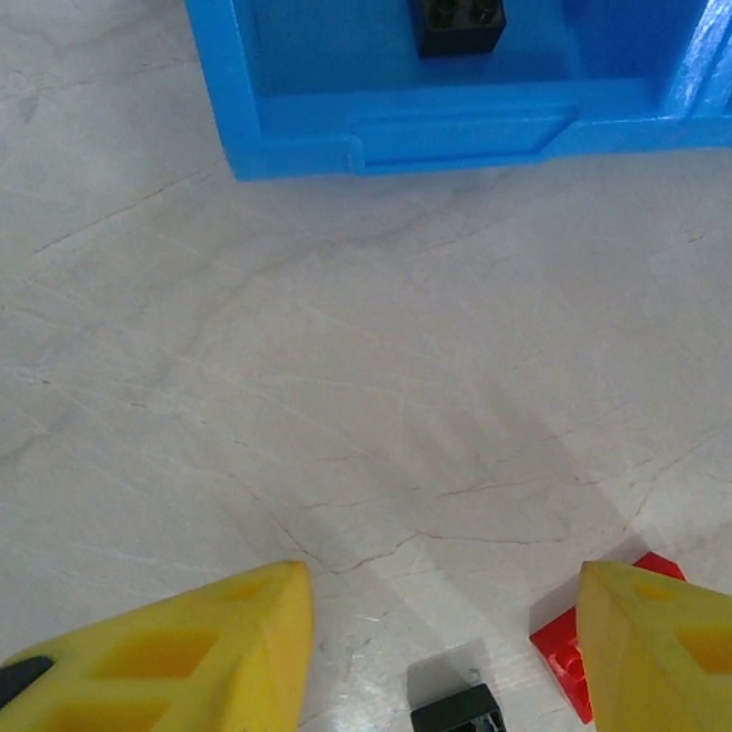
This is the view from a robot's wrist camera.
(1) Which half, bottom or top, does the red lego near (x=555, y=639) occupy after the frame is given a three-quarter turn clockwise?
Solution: top
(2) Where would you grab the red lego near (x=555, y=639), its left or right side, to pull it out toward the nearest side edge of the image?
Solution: right
